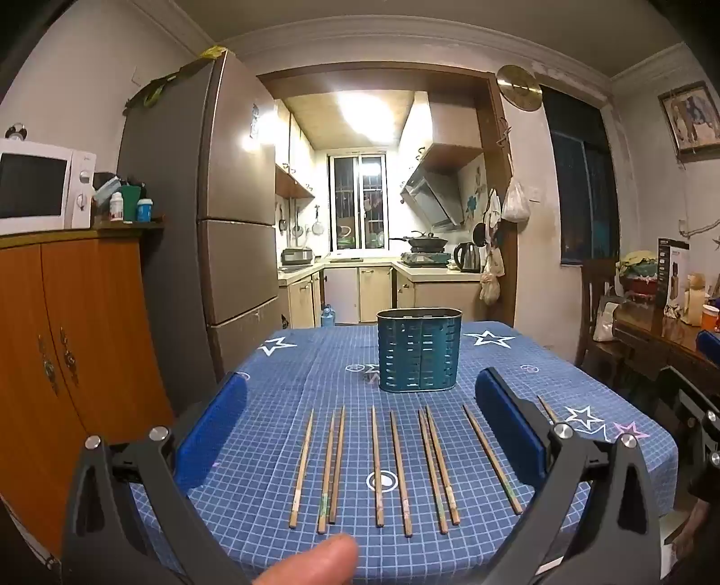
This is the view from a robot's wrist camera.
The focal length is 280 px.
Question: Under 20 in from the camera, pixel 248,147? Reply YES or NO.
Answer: NO

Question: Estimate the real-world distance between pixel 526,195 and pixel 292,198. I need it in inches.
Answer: Looks like 113.2 in.

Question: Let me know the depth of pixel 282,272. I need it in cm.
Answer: Roughly 226.6 cm from the viewpoint.

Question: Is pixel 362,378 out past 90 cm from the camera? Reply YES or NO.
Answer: NO

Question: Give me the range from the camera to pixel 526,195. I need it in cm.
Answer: Pixel 526,195 sits about 134.0 cm away.

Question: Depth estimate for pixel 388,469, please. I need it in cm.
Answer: Roughly 29.3 cm.

